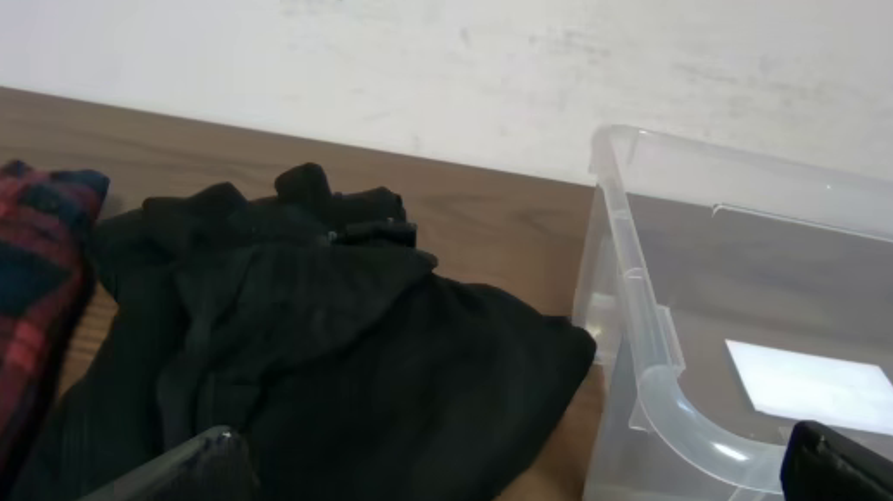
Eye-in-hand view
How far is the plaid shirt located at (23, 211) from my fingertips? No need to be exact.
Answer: approx 14 inches
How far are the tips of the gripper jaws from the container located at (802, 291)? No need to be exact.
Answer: approx 16 inches
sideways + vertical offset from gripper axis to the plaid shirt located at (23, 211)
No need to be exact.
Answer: left 11 inches, down 2 inches
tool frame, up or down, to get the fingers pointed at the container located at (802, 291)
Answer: down
